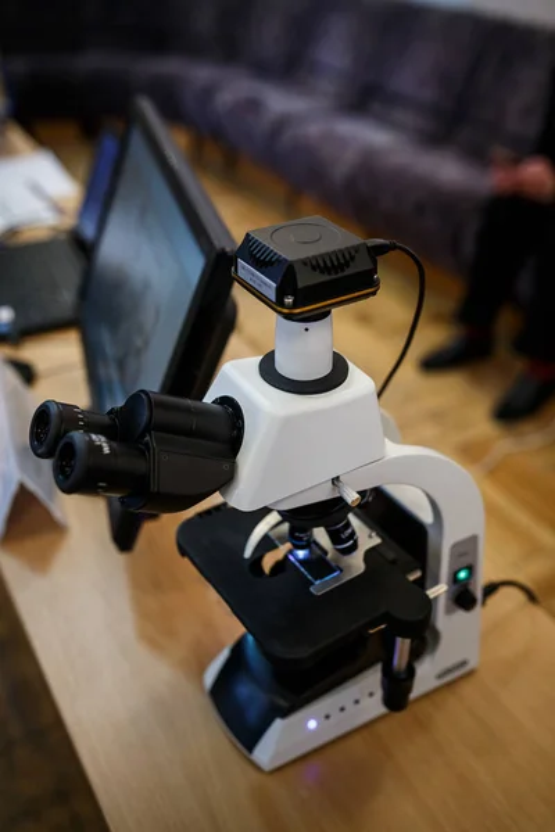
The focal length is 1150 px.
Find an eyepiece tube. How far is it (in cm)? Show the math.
Pixel: (181, 418)
Edge pixels: (118, 412), (242, 423)
Apparent span = √((242 - 118)² + (423 - 412)²) = 124 px
Actual span ≈ 9.6 cm
Depth = focal length · actual span / apparent span = 1150 · 9.6 / 124 = 89.0 cm
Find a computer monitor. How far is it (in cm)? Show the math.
Pixel: (153, 280)
Edge pixels: (128, 547), (149, 101)
Apparent span = √((149 - 128)² + (547 - 101)²) = 446 px
Actual span ≈ 47.8 cm
Depth = focal length · actual span / apparent span = 1150 · 47.8 / 446 = 123.3 cm
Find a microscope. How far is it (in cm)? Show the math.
Pixel: (297, 508)
Edge pixels: (243, 241), (368, 720)
Apparent span = √((368 - 243)² + (720 - 241)²) = 495 px
Actual span ≈ 42.9 cm
Depth = focal length · actual span / apparent span = 1150 · 42.9 / 495 = 99.7 cm
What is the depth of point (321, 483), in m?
0.924
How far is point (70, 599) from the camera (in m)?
1.246
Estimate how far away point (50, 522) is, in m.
1.354
